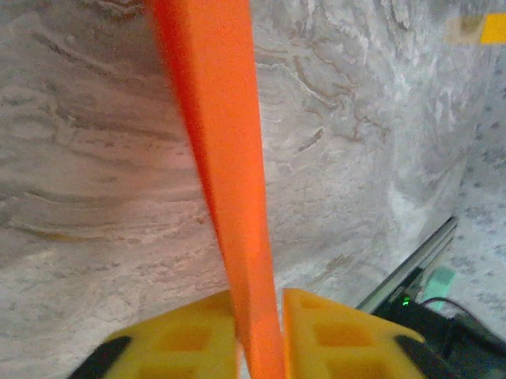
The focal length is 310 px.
Only counting the approach direction, the long strip at (206, 35) is forward of the fingertip plane by 44 mm.
In the plane at right angles to the fingers, the tool must move to align with the long strip at (206, 35) by 18 mm to the left and 74 mm up.
